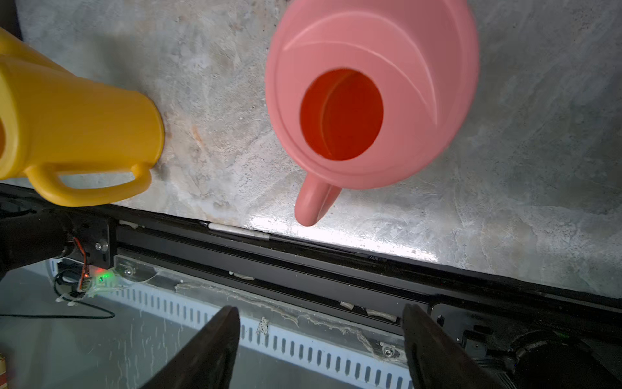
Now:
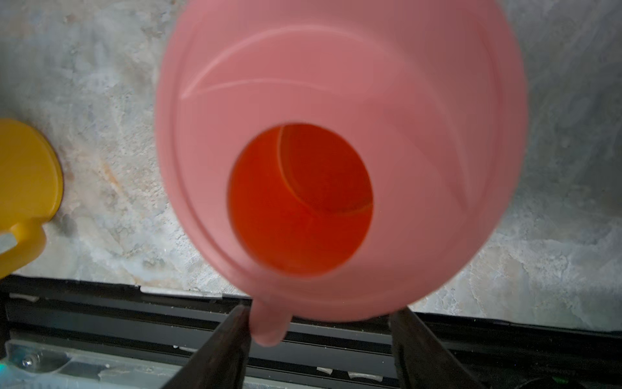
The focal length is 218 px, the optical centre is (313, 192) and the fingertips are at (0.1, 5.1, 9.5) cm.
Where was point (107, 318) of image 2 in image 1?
[185, 244]
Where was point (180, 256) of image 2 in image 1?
[241, 200]
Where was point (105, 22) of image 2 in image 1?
[204, 20]
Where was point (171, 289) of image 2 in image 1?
[231, 227]
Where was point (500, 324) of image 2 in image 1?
[507, 281]
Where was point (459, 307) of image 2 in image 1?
[469, 261]
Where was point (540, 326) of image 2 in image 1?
[546, 288]
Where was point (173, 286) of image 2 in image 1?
[234, 224]
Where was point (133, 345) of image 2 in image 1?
[201, 268]
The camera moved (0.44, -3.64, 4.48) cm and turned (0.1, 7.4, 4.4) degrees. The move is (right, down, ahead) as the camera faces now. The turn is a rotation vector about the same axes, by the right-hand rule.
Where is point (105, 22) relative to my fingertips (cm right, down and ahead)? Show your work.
Same point in image 1: (204, 20)
Lens distortion: small
Without the rotation = (204, 20) rotated by (-0.1, -7.4, -4.4) degrees = (152, 17)
Shift in x = 152 - 105 = 47 px
Pixels from centre = 152 - 313 = -161 px
Depth = (focal length * move right - pixels from centre * move ahead) / shift = (218 * 0.44 - (-161) * 4.48) / 47 = (95.92 - (-721.28)) / 47 = 817.2 / 47 = 17.4 cm
Right of the camera ≈ -16.7 cm
Down from the camera ≈ -12.7 cm
Offset = (right, down, depth) - fingertips = (-16.7, -12.7, 17.4) - (0.1, 5.1, 9.5) = (-16.8, -17.8, 7.9) cm
Between the fingers? no
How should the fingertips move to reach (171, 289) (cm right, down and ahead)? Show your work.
Same point in image 1: (231, 227)
Lens distortion: small
Without the rotation = (231, 227) rotated by (-0.1, -7.4, -4.4) degrees = (200, 237)
Shift in y = 237 - 289 = -52 px
Pixels from centre = 237 - 192 = 45 px
Depth = (focal length * move down - pixels from centre * move ahead) / shift = (218 * (-3.64) - 45 * 4.48) / (-52) = (-793.52 - 201.6) / (-52) = -995.12 / (-52) = 19.1 cm
Right of the camera ≈ -12.5 cm
Down from the camera ≈ 8.0 cm
Offset = (right, down, depth) - fingertips = (-12.5, 8.0, 19.1) - (0.1, 5.1, 9.5) = (-12.6, 2.9, 9.6) cm
Between the fingers? no
